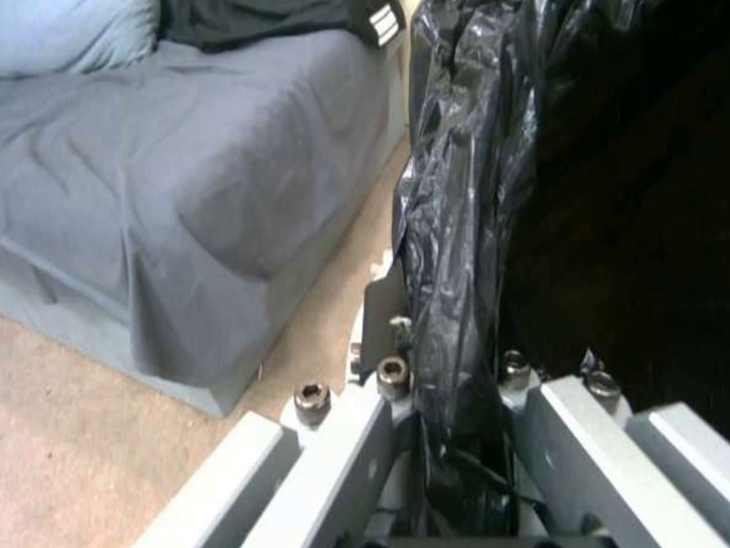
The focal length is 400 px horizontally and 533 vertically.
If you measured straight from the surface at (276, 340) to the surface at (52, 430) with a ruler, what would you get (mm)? 400 millimeters
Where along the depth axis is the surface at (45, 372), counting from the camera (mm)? 804 millimeters
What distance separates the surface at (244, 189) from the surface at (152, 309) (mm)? 157 millimeters
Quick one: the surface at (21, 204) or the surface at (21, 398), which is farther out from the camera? The surface at (21, 398)
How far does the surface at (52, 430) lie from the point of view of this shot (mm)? 700 millimeters
